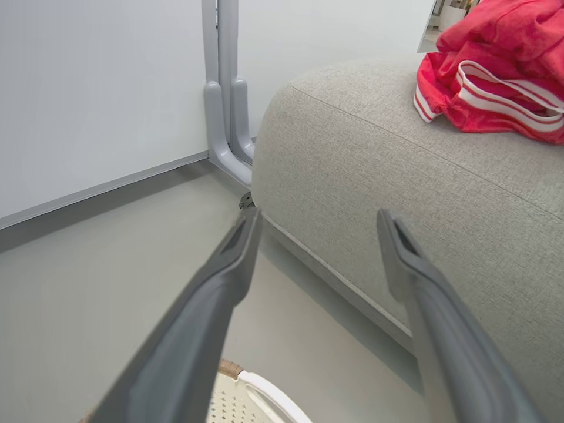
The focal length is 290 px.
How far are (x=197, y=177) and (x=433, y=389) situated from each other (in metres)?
0.731

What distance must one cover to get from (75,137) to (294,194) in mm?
381

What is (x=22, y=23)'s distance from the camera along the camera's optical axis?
373mm

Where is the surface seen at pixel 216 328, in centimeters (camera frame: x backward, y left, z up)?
(-7.1, 1.5, -2.8)

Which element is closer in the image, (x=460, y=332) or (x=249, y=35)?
(x=460, y=332)

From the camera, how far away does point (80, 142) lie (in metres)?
0.505

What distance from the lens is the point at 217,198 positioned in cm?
68.9

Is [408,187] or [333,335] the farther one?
[333,335]

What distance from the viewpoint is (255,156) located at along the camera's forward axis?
46.9cm

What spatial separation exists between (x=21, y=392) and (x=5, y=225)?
266 millimetres

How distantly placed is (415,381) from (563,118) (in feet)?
1.296

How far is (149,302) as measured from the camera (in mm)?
484

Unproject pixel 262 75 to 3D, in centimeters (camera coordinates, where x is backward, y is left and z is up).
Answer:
(-68.7, 4.7, 32.6)

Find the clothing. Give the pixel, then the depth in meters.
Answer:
(510,76), 0.248 meters

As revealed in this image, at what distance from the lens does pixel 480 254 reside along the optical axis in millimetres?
254

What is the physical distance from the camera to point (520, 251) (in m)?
0.234

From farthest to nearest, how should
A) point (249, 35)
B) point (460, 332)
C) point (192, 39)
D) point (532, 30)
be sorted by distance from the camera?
1. point (249, 35)
2. point (192, 39)
3. point (532, 30)
4. point (460, 332)

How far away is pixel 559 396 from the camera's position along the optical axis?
9.64 inches
